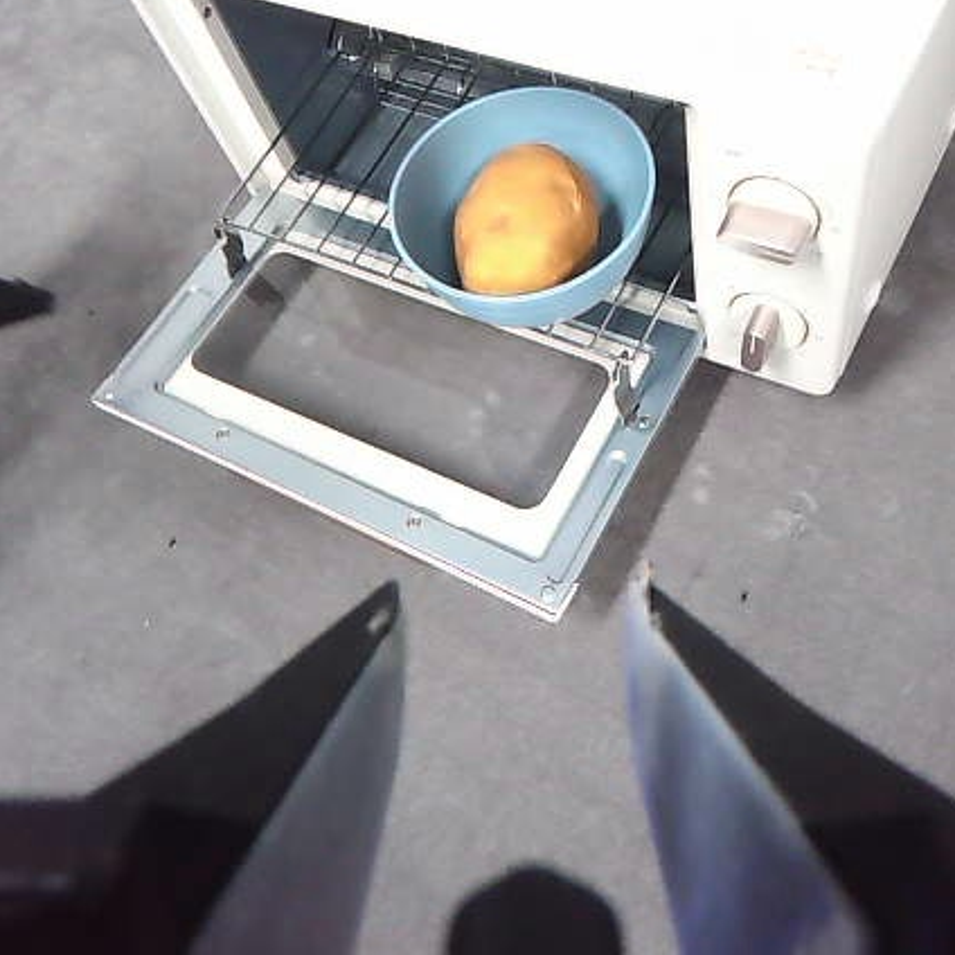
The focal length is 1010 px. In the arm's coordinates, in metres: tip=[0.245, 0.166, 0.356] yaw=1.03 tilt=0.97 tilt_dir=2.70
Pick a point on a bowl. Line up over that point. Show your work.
Bowl: pixel (604, 147)
Where the gripper would land: (622, 938)
Offset right in the image ≈ 0.013 m
Offset up in the image ≈ 0.306 m
Image right, in the arm's axes = (cos(yaw), sin(yaw)) = (cos(1.03), sin(1.03)) = (0.515, 0.857)
Image up, in the arm's axes = (-sin(yaw), cos(yaw)) = (-0.857, 0.515)
Move = offset right × image right + offset up × image up = 0.013 × (0.515, 0.857) + 0.306 × (-0.857, 0.515) = (-0.256, 0.169) m
New position = tip + move = (0.245, 0.166) + (-0.256, 0.169) = (-0.011, 0.335) m
Length of the move = √((-0.256)² + 0.169²) = 0.307 m
Lined up to begin with (within 0.02 m)? 0.307 ≥ 0.02, so no
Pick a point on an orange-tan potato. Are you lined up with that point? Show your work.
Orange-tan potato: pixel (528, 219)
Where the gripper would land: (622, 938)
Offset right in the image ≈ -0.023 m
Offset up in the image ≈ 0.271 m
Image right, in the arm's axes = (cos(yaw), sin(yaw)) = (cos(1.03), sin(1.03)) = (0.515, 0.857)
Image up, in the arm's axes = (-sin(yaw), cos(yaw)) = (-0.857, 0.515)
Move = offset right × image right + offset up × image up = -0.023 × (0.515, 0.857) + 0.271 × (-0.857, 0.515) = (-0.244, 0.120) m
New position = tip + move = (0.245, 0.166) + (-0.244, 0.120) = (0.001, 0.286) m
Length of the move = √((-0.244)² + 0.120²) = 0.272 m
Lined up (within 0.02 m)? 0.272 ≥ 0.02, so no
